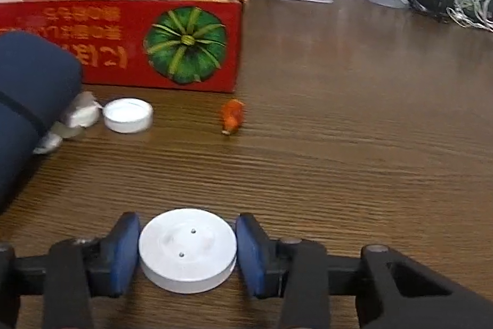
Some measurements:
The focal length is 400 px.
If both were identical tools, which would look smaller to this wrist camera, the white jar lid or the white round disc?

the white jar lid

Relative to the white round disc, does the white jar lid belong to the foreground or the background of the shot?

the background

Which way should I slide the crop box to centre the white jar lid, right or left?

left

